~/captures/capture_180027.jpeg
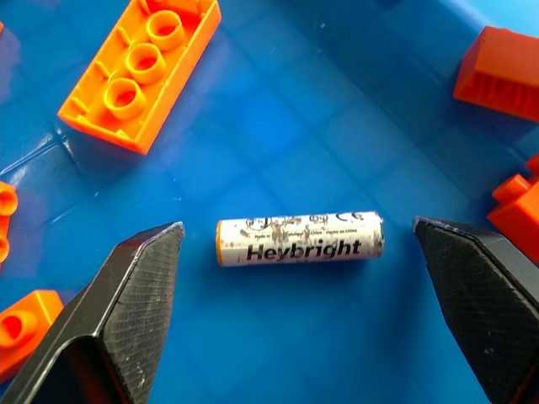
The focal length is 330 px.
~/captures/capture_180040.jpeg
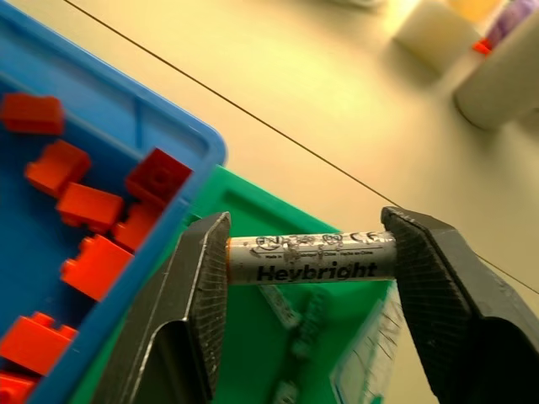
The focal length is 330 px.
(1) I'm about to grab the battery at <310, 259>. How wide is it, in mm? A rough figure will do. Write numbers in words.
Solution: fourteen millimetres
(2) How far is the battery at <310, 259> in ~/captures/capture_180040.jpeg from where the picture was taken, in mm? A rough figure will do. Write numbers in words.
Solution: ninety-four millimetres
